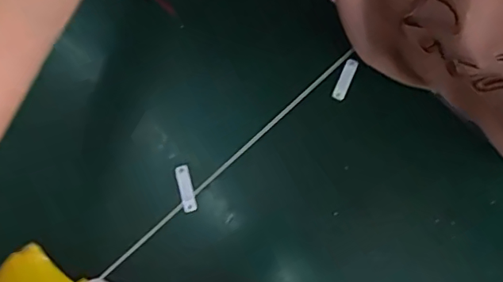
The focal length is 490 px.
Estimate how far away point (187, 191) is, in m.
0.391
